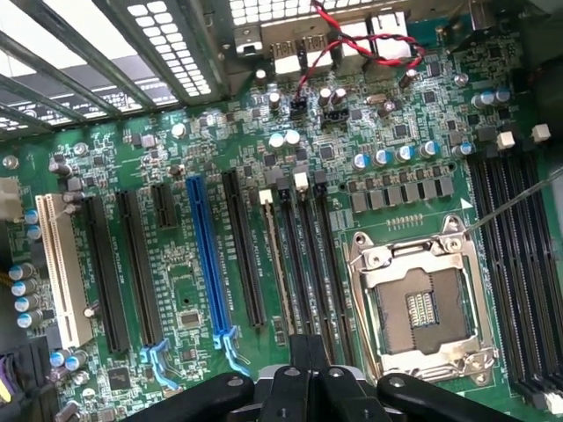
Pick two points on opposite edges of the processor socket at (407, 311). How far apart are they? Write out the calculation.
Physical size ≈ 7.5 cm
Edge pixels: (361, 320), (483, 297)
Size in the image = √((483 - 361)² + (320 - 297)²) = 124 px
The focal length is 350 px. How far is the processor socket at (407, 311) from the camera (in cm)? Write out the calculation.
Distance = focal length · physical size / size in the image = 350 · 7.5 / 124 = 21.2 cm
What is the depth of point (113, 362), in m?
0.203
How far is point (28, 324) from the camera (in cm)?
19.4
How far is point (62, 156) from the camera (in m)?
0.202
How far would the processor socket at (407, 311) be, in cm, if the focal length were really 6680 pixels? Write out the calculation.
Distance = focal length · physical size / size in the image = 6680 · 7.5 / 124 = 404.0 cm
